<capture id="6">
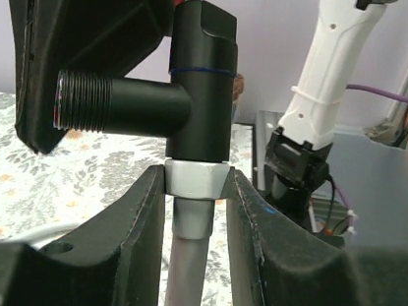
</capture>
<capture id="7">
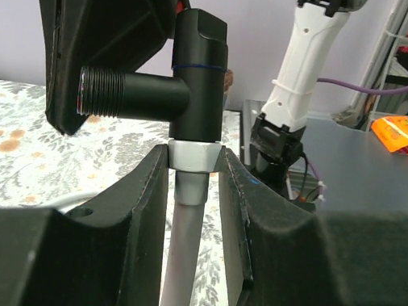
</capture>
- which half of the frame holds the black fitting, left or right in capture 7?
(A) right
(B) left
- B
